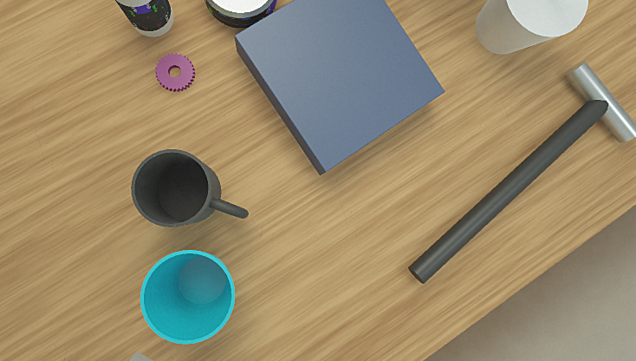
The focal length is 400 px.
Query: Tell me the distance from the viewpoint to the gear at (170, 64).
Result: 45.0cm
Query: Find the depth of the cup at (187, 297).
Result: 43.9cm
Query: Quick one: depth of pixel (156, 324)?
Result: 35.8cm
Query: What's the range from the camera to the mug at (178, 190)?
Result: 44.5cm
